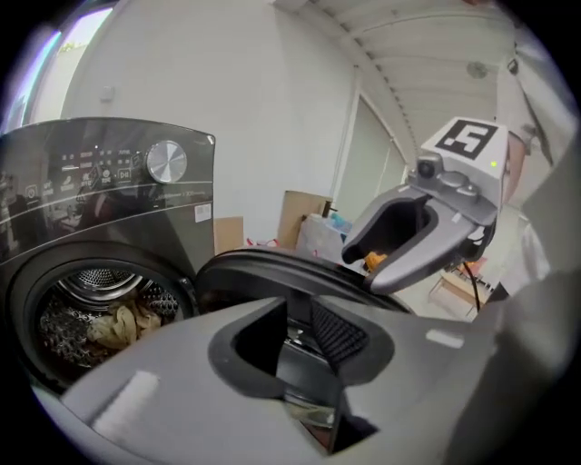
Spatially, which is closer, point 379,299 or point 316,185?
point 379,299

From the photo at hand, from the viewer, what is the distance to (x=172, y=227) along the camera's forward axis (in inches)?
7.63

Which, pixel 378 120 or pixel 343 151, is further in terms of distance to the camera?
pixel 378 120

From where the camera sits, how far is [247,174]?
87.4 cm

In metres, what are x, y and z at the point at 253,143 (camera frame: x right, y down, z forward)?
(-0.261, -0.596, 0.807)

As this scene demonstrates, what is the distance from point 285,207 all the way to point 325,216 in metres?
0.41

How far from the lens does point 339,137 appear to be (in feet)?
3.96

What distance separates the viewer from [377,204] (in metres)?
0.14

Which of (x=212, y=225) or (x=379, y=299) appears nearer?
(x=379, y=299)

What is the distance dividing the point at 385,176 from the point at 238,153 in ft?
9.80

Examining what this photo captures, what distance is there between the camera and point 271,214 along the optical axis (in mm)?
1116

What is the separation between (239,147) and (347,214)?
1743 millimetres

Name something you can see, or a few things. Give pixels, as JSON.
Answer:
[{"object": "door", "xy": [256, 272]}]

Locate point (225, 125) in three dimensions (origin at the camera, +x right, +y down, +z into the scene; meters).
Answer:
(-0.406, -0.644, 0.658)

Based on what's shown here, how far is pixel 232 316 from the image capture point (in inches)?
2.86

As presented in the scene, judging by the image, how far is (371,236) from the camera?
5.28 inches

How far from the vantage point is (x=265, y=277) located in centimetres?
10.7

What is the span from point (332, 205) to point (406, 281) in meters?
1.48
